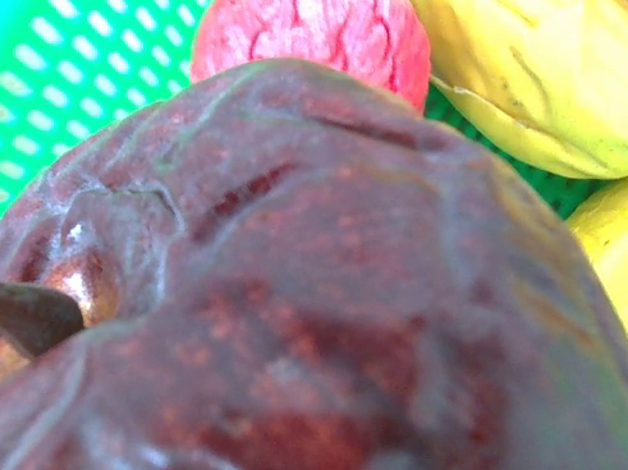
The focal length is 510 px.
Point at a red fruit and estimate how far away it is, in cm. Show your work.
Position in the image: (310, 18)
Endpoints: (205, 14), (428, 43)
Span in pixels = sqrt((428 - 205)^2 + (43 - 14)^2) = 225 px
Real span: about 5.6 cm
Distance = focal length * real span / span in pixels = 510 * 5.6 / 225 = 12.7 cm
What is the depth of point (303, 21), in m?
0.116
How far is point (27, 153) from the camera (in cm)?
12.7
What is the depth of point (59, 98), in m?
0.127
